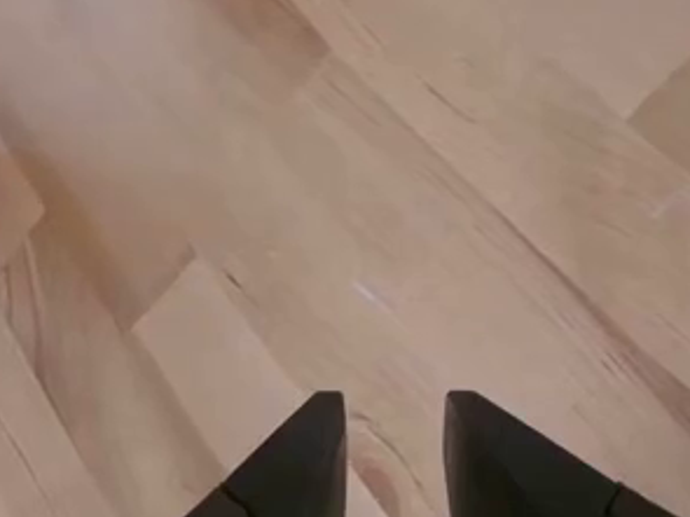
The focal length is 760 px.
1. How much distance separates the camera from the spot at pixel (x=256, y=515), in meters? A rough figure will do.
That's 0.07 m.
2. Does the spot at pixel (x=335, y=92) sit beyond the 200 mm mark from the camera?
Yes
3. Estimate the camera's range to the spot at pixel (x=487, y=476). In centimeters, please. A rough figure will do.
It's 9 cm away.
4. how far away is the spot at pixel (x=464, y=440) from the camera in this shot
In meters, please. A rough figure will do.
Its depth is about 0.10 m.
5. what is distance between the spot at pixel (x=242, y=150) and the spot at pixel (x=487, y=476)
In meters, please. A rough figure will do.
Approximately 0.23 m.
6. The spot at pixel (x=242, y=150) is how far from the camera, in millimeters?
Maybe 304 mm.
